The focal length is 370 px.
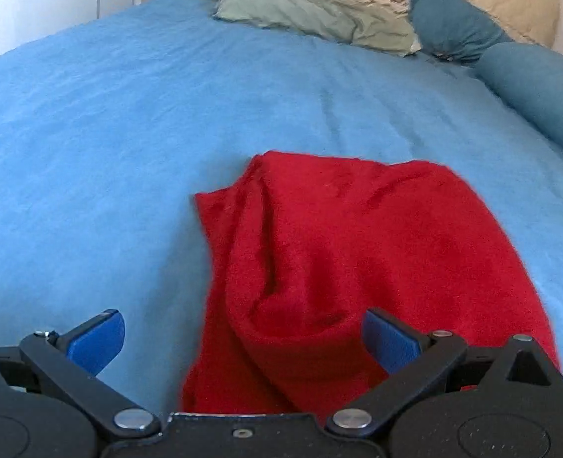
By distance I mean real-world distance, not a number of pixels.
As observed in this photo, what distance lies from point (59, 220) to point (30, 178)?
66 mm

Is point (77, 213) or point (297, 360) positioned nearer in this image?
point (297, 360)

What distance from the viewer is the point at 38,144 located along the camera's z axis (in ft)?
0.918

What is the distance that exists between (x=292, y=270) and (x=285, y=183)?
8.5 centimetres

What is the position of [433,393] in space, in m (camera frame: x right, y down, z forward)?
(0.037, 0.039, 0.076)

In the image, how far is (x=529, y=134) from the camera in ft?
2.171

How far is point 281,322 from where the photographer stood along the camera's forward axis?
0.175 meters

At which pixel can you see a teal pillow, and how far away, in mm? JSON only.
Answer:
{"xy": [450, 23], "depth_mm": 1145}

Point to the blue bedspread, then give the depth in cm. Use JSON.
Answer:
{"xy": [48, 162], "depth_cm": 26.4}

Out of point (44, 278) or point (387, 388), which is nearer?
point (387, 388)

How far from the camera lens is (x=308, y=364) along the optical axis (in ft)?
0.523

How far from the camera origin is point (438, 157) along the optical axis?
1.418ft

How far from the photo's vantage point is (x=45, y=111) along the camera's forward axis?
0.327 m

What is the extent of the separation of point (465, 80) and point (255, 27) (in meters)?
0.628

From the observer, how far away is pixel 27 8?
669mm

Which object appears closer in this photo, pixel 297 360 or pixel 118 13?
pixel 297 360

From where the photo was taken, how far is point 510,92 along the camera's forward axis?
823 mm

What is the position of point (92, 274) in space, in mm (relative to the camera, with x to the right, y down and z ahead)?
(-110, 27, 193)

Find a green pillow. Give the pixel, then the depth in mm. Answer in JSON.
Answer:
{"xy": [311, 13], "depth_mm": 974}

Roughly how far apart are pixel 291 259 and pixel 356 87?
49.5 centimetres

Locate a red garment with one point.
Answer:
(351, 271)
